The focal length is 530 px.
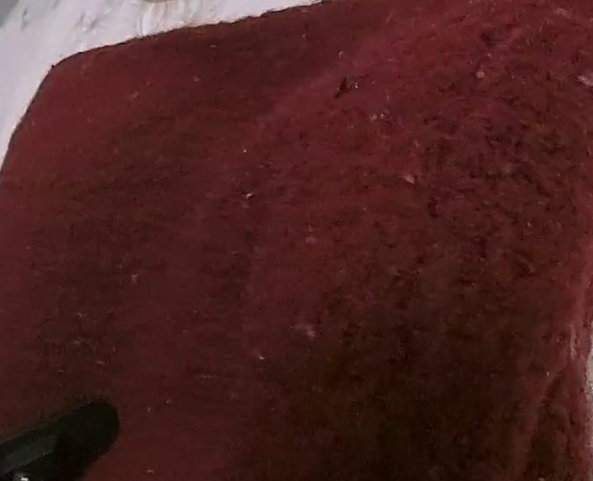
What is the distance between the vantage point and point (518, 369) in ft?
0.251

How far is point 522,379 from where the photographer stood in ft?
0.250

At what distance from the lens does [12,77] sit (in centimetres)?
56.3

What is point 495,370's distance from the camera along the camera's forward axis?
7.7 cm

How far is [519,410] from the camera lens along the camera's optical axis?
2.96 inches

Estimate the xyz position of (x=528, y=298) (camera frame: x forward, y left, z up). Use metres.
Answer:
(0.079, -0.038, -0.009)

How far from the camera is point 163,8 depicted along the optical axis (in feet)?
1.247

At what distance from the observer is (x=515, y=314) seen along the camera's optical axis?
0.079m

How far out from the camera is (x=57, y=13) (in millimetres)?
585

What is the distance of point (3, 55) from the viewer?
0.658m
